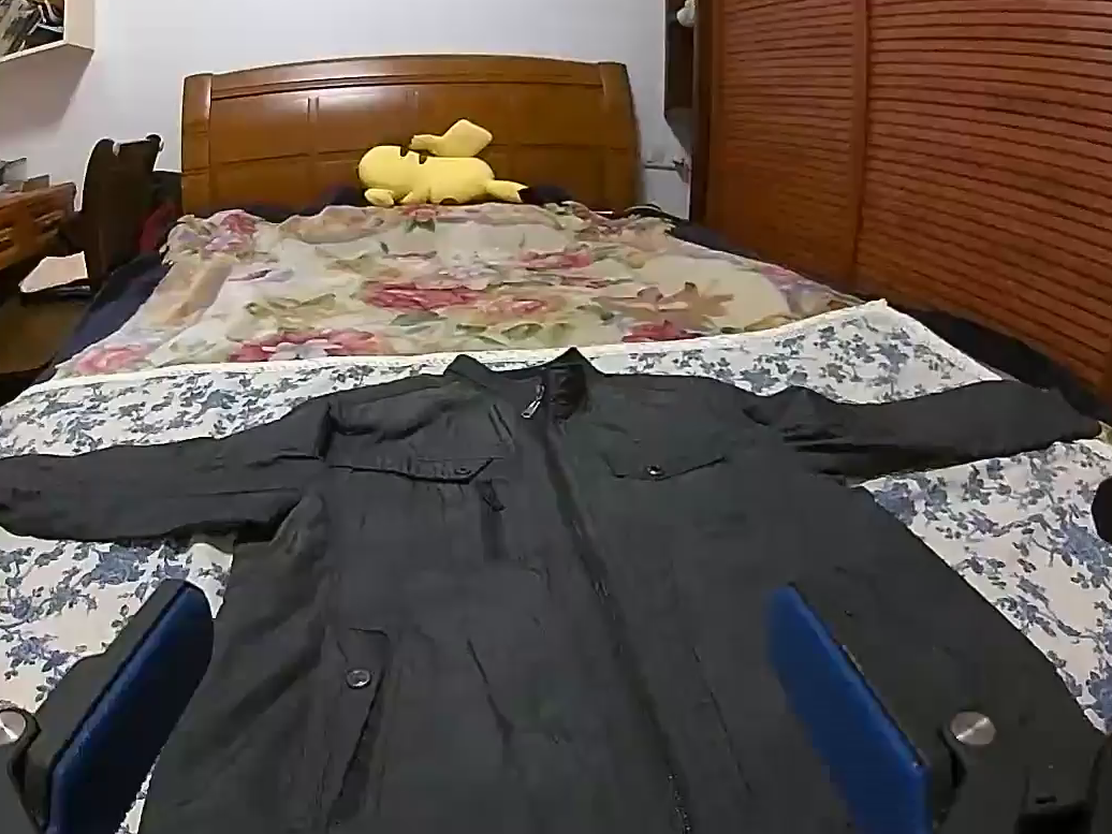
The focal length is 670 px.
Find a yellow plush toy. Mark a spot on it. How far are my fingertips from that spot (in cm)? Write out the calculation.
Where the fingertips would meet: at (487, 580), depth ≈ 13.1 cm
Yellow plush toy: at (393, 175), depth ≈ 172.8 cm
Ahead = object depth - fingertip depth = 172.8 - 13.1 = 159.7 cm
Right of the fingertips ≈ -26.0 cm
Down from the fingertips ≈ -66.8 cm
Distance = √(ahead² + right² + down²) = √(159.7² + (-26.0)² + (-66.8)²) = 175.0 cm
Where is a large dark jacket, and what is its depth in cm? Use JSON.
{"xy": [488, 761], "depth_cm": 28.9}
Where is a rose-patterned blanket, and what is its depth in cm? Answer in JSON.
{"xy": [345, 281], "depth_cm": 126.6}
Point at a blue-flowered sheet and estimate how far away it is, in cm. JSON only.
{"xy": [17, 605], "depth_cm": 38.3}
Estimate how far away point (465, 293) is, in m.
1.20
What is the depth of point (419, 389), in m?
0.71
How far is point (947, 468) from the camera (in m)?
0.55
